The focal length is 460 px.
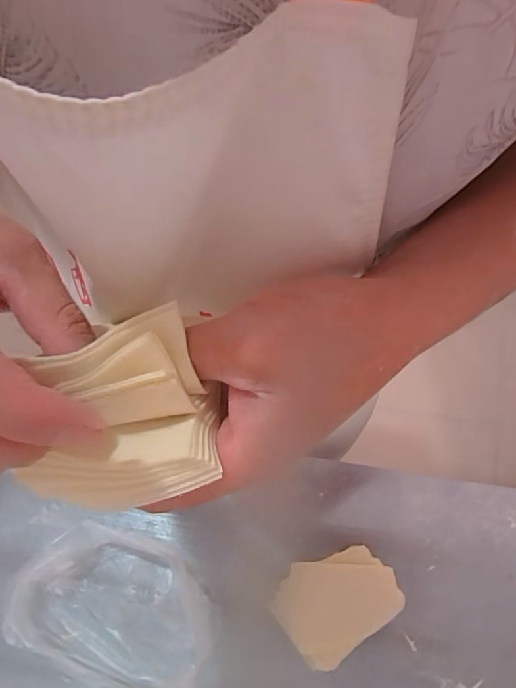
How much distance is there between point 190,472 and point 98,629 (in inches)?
18.06

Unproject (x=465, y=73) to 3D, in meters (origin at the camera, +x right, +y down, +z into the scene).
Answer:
(0.081, -0.103, 0.191)

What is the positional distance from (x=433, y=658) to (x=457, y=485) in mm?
198

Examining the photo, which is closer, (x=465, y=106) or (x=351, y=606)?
(x=465, y=106)

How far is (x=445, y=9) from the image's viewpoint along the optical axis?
167mm

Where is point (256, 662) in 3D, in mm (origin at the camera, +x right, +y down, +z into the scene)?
(-2, 353, 466)

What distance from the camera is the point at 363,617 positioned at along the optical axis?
45.3 centimetres

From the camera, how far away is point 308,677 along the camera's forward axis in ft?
1.518

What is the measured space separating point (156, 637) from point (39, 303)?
18.06 inches

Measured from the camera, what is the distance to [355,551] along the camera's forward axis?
48.9cm

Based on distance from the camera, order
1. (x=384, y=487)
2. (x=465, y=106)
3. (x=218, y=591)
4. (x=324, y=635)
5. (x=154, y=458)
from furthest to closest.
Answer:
(x=384, y=487)
(x=218, y=591)
(x=324, y=635)
(x=465, y=106)
(x=154, y=458)

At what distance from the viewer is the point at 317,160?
0.175 metres

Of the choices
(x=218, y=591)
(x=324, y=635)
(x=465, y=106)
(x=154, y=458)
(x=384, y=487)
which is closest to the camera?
(x=154, y=458)

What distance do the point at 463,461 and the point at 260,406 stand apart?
1.412 m

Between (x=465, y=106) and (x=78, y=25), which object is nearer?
(x=78, y=25)

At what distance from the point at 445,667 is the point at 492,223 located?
1.567 ft

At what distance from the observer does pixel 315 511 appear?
538 millimetres

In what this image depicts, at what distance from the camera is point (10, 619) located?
0.465m

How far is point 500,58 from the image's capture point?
0.623ft

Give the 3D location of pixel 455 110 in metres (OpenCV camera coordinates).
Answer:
(0.084, -0.097, 0.206)

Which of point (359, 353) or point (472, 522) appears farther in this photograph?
point (472, 522)

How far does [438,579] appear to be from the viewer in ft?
1.617

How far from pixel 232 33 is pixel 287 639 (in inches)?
20.92
